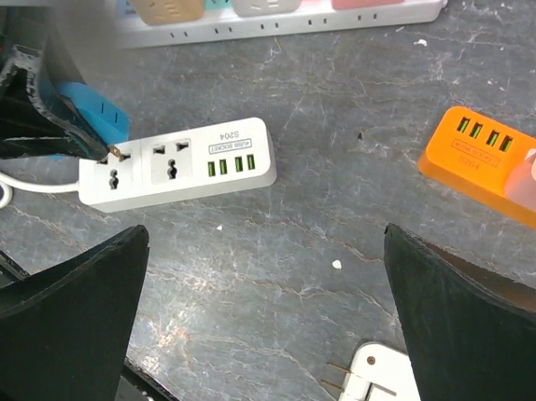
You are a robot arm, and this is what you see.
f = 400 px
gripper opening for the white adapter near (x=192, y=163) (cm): 5.4
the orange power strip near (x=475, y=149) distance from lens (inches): 11.1
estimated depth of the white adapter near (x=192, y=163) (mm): 316
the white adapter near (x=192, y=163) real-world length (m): 0.160
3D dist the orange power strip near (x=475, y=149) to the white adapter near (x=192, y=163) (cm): 20.8
